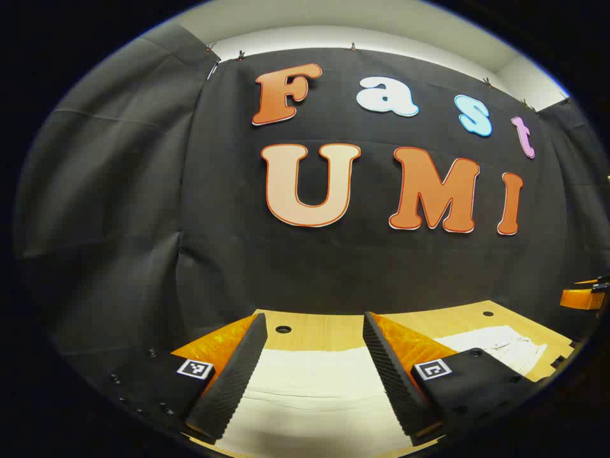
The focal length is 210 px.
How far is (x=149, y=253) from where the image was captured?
536 millimetres

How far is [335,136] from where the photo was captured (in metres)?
0.67

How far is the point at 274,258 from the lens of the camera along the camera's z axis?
0.73 m

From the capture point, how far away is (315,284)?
2.370 feet

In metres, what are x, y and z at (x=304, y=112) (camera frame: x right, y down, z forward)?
(-0.007, -0.516, 0.672)

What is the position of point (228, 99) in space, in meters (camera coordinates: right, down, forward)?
(-0.339, -0.635, 0.665)

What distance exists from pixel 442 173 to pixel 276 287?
2.670 ft

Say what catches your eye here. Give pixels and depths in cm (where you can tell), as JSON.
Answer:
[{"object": "wooden table", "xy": [322, 329], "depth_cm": 63.6}, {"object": "cloth", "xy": [503, 346]}]

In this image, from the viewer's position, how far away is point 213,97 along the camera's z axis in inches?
25.31

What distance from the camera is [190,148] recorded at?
0.64 m

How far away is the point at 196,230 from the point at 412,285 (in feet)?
2.76

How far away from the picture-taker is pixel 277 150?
0.69 m

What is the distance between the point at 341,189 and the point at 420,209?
305mm

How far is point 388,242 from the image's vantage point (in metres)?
0.68

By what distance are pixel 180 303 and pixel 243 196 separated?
0.53 m
